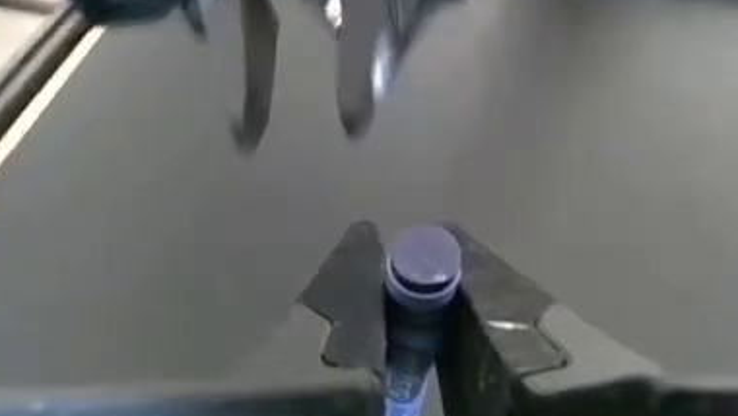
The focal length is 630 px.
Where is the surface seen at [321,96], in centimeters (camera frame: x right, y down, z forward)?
(-2.9, -6.7, 37.6)

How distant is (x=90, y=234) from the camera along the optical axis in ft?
0.95

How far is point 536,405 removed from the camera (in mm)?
63

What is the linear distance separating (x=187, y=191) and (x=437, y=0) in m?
0.17

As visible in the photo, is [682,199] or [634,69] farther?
[634,69]

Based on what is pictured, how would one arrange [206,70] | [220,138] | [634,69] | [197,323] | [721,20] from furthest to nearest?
[721,20], [634,69], [206,70], [220,138], [197,323]

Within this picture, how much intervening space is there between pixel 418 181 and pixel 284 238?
0.264 ft

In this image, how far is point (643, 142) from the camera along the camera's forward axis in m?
0.38

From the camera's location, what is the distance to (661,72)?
436 mm

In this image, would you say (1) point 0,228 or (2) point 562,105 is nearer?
(1) point 0,228

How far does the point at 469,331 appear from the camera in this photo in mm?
84

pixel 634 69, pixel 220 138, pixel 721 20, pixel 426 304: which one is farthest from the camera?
pixel 721 20

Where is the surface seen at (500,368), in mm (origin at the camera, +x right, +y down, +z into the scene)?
(14, 18, 72)

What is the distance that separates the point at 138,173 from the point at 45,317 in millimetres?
86

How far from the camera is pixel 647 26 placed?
476 mm

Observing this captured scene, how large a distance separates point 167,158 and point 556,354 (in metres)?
0.29

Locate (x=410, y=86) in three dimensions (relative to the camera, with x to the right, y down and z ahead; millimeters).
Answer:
(26, -76, 391)

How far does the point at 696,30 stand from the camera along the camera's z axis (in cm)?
48.0

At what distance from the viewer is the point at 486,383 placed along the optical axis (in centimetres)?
7.8

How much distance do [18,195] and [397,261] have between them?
0.27m

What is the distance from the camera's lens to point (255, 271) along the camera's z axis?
28.9cm

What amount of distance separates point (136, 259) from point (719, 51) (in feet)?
1.40

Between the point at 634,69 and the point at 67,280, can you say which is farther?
the point at 634,69
